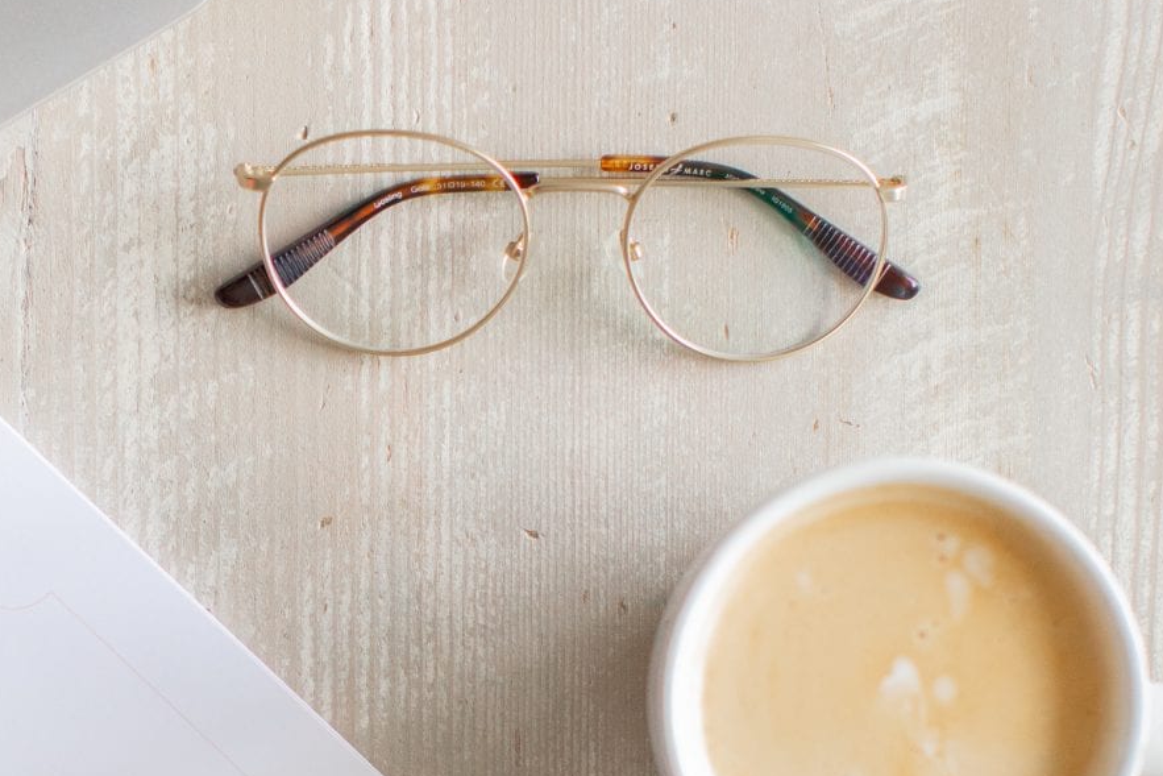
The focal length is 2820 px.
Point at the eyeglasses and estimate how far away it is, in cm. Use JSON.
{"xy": [473, 239], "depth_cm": 53.9}
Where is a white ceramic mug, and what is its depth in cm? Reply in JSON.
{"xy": [1137, 748], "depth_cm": 49.0}
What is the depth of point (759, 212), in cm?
53.9
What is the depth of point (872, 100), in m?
0.54
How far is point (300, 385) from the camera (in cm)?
54.2
